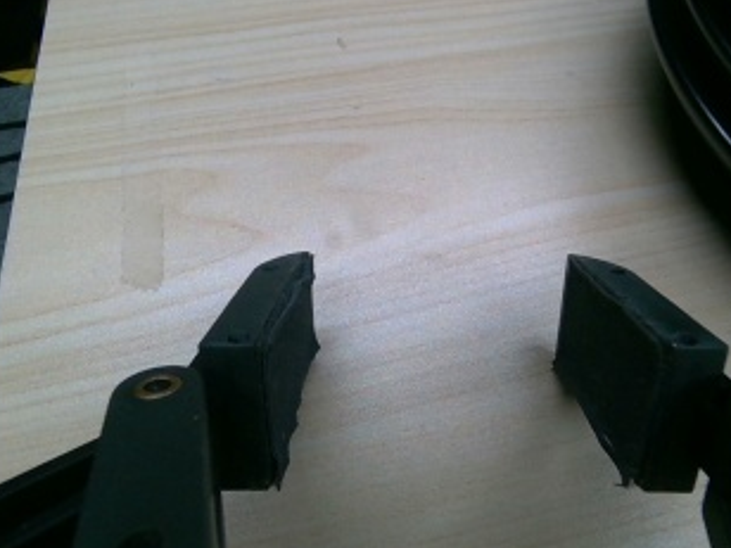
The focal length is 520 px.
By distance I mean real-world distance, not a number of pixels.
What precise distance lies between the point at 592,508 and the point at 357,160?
99 millimetres

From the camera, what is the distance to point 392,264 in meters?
0.123

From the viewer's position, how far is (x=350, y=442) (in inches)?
4.06

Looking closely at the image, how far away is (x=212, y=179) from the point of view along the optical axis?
13.8cm

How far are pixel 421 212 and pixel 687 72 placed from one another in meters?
0.073

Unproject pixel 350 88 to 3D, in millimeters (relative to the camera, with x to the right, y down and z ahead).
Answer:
(-4, -55, 154)

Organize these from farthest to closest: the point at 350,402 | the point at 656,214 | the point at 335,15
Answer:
the point at 335,15 → the point at 656,214 → the point at 350,402

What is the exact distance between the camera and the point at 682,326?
67 mm

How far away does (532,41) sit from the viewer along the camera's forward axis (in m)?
0.163

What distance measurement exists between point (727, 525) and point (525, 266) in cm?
6.9

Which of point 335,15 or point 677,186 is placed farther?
point 335,15

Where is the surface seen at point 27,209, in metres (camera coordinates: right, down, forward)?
(-0.086, -0.016, 0.136)

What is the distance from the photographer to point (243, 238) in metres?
0.129

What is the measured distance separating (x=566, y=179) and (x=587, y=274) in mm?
58

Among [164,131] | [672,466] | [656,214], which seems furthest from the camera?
[164,131]

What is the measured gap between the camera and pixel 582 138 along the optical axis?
0.141 metres

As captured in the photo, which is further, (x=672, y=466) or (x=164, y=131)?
(x=164, y=131)

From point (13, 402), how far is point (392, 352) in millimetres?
79

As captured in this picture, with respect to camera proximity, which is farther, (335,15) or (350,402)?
(335,15)

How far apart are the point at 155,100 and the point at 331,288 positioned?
3.27 inches

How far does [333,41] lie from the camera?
165mm

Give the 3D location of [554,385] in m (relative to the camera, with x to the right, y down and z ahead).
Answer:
(0.040, 0.024, 0.107)

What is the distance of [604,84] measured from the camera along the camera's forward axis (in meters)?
0.152
